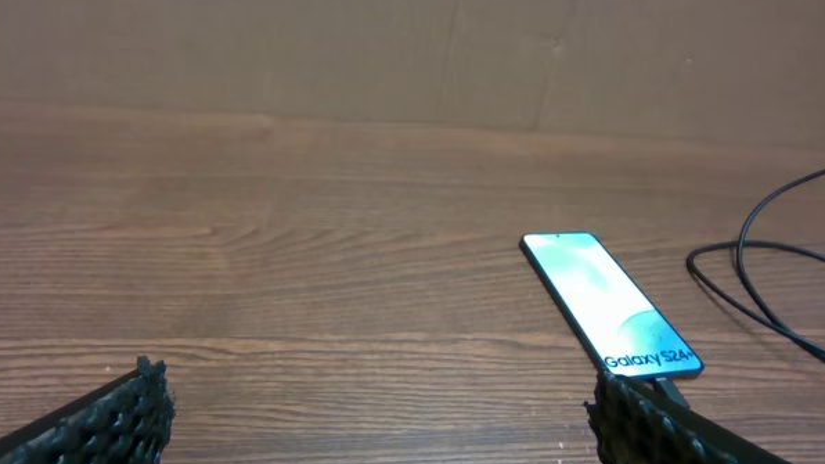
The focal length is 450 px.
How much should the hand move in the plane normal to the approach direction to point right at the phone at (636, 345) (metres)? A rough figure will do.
0.18 m right; 0.14 m down

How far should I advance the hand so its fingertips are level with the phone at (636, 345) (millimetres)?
180 mm

